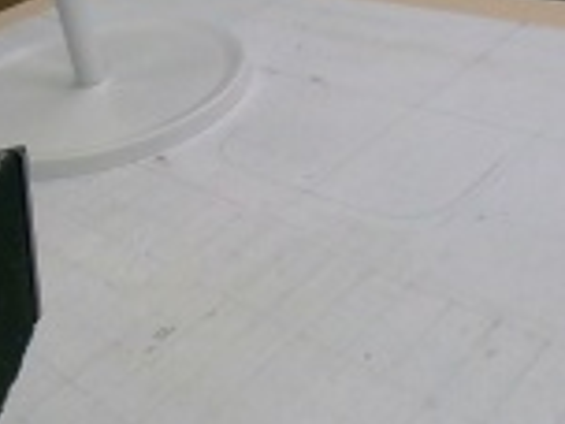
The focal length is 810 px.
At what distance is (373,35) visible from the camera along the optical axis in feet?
1.829

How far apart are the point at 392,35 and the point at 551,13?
0.351 ft

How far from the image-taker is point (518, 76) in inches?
18.77

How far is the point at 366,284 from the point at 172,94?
20.8cm

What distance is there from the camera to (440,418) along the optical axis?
0.922 feet

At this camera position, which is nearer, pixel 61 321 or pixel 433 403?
pixel 433 403

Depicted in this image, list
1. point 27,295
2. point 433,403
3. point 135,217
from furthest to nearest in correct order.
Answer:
point 135,217 > point 433,403 > point 27,295

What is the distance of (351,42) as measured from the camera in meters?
0.550

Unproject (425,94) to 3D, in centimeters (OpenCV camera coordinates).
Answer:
(8.2, -6.9, 47.5)

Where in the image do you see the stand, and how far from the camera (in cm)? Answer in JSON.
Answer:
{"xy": [87, 102], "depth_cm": 50.3}

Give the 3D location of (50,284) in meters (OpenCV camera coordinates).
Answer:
(-0.108, 0.033, 0.370)

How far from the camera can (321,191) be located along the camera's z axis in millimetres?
403

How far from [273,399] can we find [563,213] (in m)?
0.158

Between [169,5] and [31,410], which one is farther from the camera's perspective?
[169,5]

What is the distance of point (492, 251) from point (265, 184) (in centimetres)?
12.2

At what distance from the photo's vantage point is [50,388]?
0.314 metres

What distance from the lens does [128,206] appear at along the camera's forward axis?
415mm

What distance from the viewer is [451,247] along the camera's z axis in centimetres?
35.6
